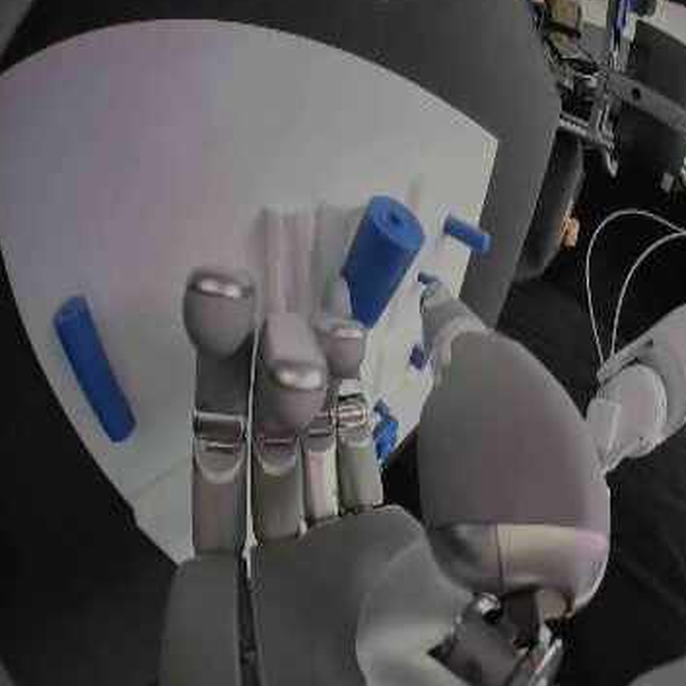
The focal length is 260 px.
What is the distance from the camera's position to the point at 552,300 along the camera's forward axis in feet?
6.546

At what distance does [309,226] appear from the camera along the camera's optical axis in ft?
0.447

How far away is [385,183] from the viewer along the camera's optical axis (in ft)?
0.517

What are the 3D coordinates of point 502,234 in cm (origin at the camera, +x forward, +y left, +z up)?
(37.7, -26.6, 15.3)

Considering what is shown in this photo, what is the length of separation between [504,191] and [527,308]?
192.8 centimetres

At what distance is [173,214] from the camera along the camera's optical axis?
91mm

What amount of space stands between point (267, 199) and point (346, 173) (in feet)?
0.159

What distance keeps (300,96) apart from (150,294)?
9.6 centimetres

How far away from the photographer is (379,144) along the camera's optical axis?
0.466ft

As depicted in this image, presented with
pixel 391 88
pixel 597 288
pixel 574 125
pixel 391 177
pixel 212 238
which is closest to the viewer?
pixel 212 238

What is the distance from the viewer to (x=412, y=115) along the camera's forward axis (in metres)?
0.147

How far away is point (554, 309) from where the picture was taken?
186.8cm

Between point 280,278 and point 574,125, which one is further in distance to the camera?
point 574,125

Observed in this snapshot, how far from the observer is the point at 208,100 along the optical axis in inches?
3.17

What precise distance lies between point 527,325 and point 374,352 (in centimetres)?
187.9

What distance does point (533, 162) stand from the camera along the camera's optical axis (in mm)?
359

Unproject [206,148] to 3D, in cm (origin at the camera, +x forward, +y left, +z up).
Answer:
(8.9, 5.7, 6.2)

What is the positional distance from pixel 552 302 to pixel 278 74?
2.755 metres

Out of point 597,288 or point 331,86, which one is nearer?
point 331,86

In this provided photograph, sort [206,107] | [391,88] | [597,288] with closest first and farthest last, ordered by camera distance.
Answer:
[206,107] < [391,88] < [597,288]

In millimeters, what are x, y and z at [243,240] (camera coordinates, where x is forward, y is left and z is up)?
(116, 47, 39)

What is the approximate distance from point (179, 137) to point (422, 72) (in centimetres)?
15.5
